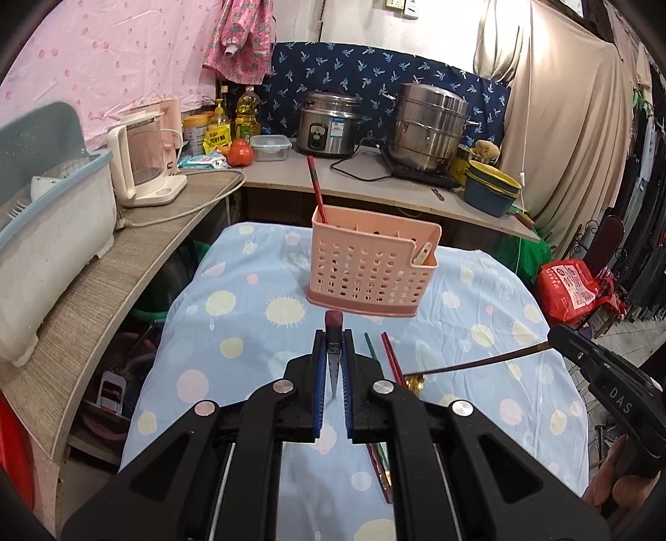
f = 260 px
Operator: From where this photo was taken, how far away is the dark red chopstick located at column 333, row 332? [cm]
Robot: 11.5
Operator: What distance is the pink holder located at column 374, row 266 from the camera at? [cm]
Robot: 35.1
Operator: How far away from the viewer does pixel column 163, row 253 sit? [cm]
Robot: 37.0
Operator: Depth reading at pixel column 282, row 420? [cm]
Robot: 6.6
